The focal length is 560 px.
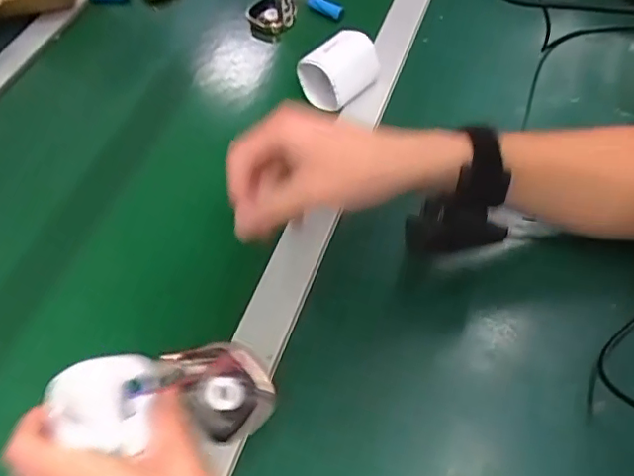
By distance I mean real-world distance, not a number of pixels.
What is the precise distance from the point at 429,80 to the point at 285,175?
1.124ft

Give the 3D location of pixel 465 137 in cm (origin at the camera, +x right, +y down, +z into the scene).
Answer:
(9.4, -6.4, 35.6)

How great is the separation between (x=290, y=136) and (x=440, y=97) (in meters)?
0.363

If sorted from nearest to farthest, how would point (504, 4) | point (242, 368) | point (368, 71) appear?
point (242, 368), point (504, 4), point (368, 71)

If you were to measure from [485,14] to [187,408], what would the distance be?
0.414 meters

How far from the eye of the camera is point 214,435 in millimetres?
337

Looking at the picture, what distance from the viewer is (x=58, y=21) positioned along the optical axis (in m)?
0.763

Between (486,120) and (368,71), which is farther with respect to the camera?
(486,120)

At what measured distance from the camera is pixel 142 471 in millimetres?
305

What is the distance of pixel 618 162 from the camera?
38.5 centimetres

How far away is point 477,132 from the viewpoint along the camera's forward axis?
0.359 metres

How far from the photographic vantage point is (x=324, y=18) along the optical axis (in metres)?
0.703

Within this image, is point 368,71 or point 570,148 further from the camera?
point 368,71

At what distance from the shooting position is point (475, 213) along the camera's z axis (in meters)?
0.393

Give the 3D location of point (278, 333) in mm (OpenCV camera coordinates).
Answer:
(-29, 73, 427)

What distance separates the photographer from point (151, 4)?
78.3 cm

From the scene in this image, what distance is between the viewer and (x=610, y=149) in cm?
38.3

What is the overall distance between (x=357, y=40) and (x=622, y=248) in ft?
1.031

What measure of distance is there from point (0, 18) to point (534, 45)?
2.147 ft

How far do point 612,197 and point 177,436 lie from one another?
1.095 ft

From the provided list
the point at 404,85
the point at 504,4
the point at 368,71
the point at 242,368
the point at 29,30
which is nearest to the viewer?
the point at 242,368

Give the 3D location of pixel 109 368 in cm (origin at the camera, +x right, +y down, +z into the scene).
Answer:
(-12.6, 7.9, 34.2)

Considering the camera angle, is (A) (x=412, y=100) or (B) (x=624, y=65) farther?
(A) (x=412, y=100)
